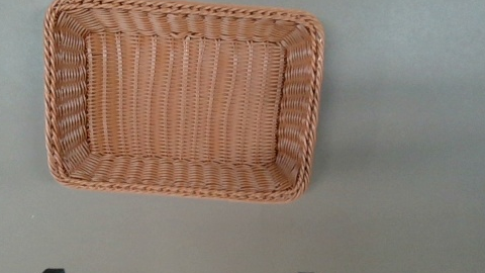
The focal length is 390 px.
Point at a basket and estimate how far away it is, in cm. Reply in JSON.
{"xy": [179, 98], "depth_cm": 55.1}
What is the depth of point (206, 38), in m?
0.533
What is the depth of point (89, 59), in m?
0.538
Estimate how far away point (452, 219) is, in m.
0.591
